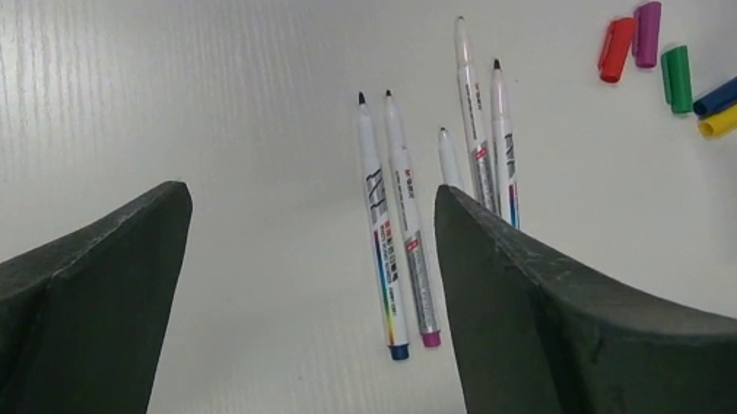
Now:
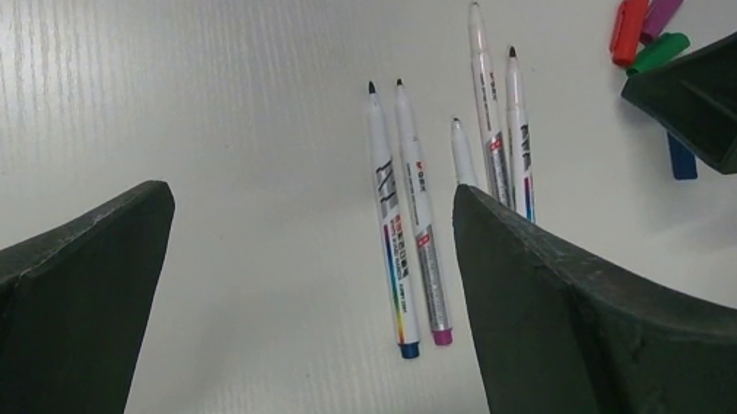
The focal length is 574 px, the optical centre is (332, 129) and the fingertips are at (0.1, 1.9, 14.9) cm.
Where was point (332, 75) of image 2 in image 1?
[323, 85]
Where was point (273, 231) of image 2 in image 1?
[268, 236]
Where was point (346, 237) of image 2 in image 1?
[338, 242]
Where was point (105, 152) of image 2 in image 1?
[105, 161]
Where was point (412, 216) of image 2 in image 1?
[401, 222]
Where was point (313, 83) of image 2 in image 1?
[305, 94]
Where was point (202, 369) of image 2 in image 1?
[198, 372]
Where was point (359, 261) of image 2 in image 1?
[351, 266]
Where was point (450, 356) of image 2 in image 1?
[438, 358]
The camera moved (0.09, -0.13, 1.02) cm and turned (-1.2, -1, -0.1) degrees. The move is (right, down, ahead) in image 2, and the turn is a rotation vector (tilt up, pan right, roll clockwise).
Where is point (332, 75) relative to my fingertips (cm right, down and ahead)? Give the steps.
In image 1: (323, 85)
Lens distortion: small
With the camera's turn undone = (323, 85) rotated by (1.2, 1, 0.1) degrees = (333, 73)
Disparity in y = 73 - 75 = -2 px, too small to triangulate
Estimated depth ≈ 28.7 cm
Right of the camera = (x - centre x) * depth / focal length = (332 - 332) * 28.7 / 574 = 0.0 cm
Down from the camera = (y - centre y) * depth / focal length = (75 - 129) * 28.7 / 574 = -2.7 cm
Offset = (right, down, depth) - fingertips = (0.0, -2.7, 28.7) - (0.1, 1.9, 14.9) = (-0.1, -4.6, 13.8) cm
Between the fingers? no
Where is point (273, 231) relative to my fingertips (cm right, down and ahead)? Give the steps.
In image 1: (268, 236)
Lens distortion: small
With the camera's turn undone = (268, 236) rotated by (1.2, 1, 0.1) degrees = (278, 223)
Disparity in y = 223 - 231 = -8 px, too small to triangulate
Estimated depth ≈ 26.9 cm
Right of the camera = (x - centre x) * depth / focal length = (273 - 332) * 26.9 / 574 = -2.8 cm
Down from the camera = (y - centre y) * depth / focal length = (231 - 129) * 26.9 / 574 = 4.8 cm
Offset = (right, down, depth) - fingertips = (-2.8, 4.8, 26.9) - (0.1, 1.9, 14.9) = (-2.9, 2.9, 12.0) cm
Between the fingers? no
